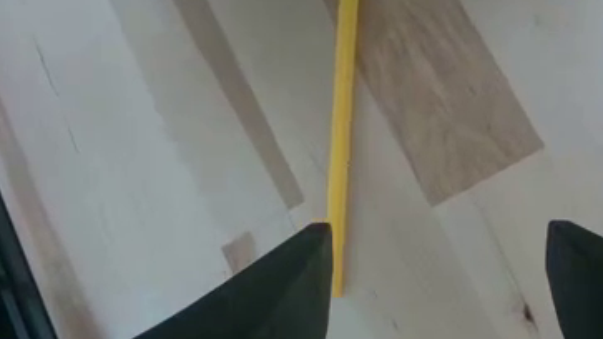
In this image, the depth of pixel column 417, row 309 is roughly 19.8 centimetres.
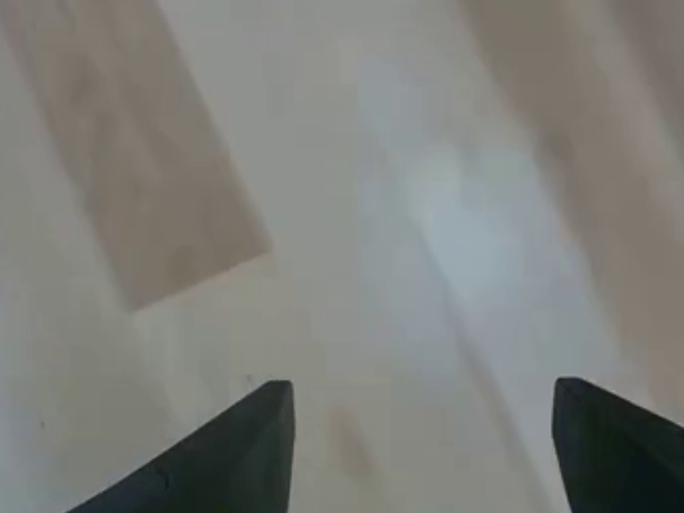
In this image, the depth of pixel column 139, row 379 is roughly 18.9 centimetres.
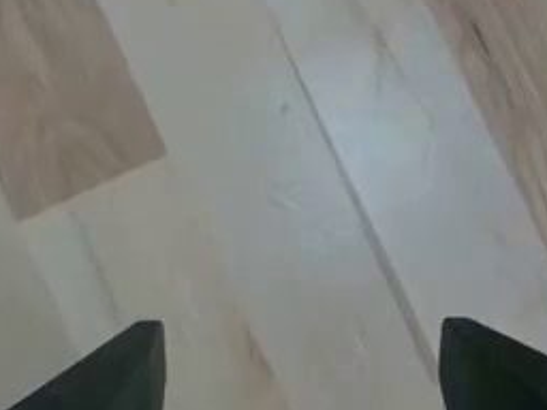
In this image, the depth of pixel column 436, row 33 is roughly 20.7 centimetres.
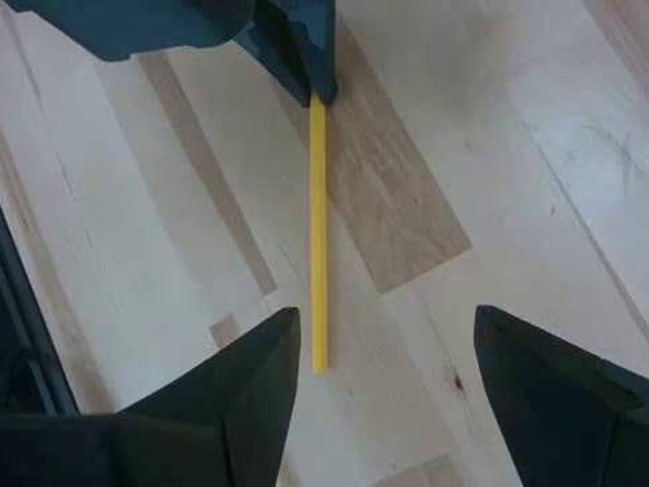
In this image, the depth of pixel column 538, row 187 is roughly 17.9 centimetres.
